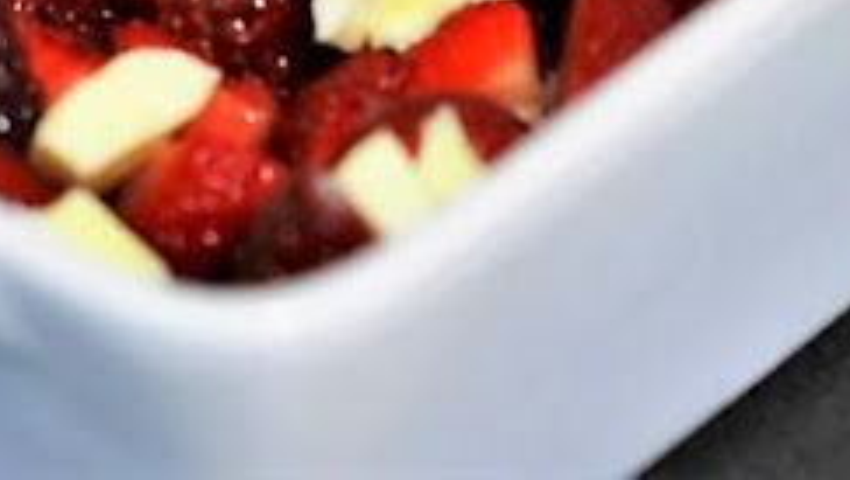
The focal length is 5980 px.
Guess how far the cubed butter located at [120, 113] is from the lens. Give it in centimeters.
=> 56.6
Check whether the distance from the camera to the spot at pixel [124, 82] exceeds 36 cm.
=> Yes.
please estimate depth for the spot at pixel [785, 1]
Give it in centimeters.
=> 53.9
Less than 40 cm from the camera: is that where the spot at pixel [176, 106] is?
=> No.
